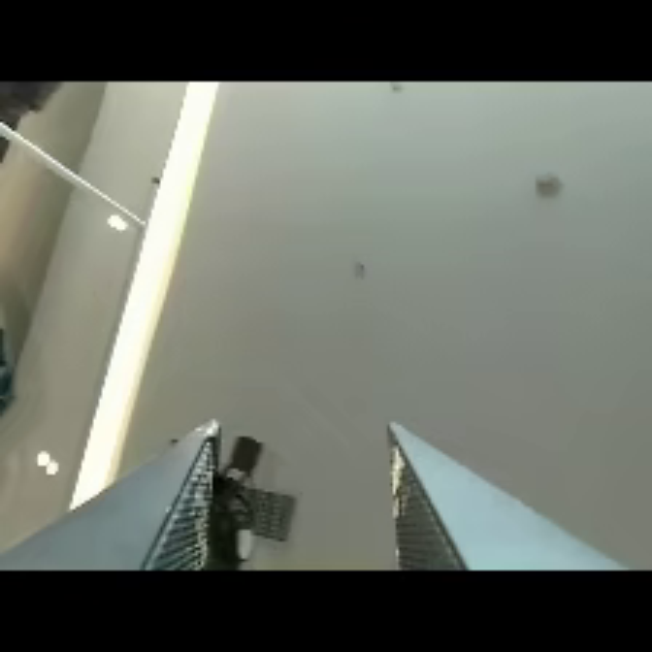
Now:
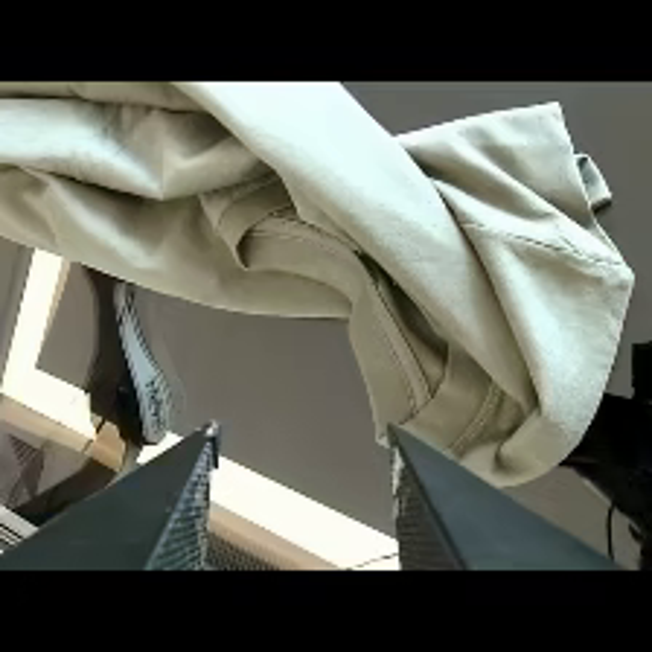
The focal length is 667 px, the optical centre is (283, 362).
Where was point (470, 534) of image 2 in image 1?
on the gripper
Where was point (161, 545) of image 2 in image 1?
on the gripper
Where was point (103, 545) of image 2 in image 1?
on the gripper
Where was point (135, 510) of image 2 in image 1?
on the gripper
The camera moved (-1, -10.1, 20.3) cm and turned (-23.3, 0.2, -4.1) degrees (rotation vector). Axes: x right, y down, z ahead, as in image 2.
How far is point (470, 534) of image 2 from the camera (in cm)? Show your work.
In image 1: it moves with the camera, so can't triangulate
Depth ~ 11.0 cm
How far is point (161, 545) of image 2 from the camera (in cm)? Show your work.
In image 1: it moves with the camera, so can't triangulate
Depth ~ 11.8 cm
